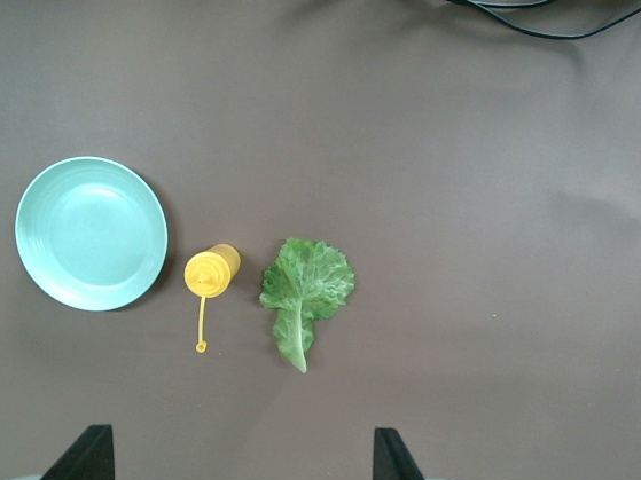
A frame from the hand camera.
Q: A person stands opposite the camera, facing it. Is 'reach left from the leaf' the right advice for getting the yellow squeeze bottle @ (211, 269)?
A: no
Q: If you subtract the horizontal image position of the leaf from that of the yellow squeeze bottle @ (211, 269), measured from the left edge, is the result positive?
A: no
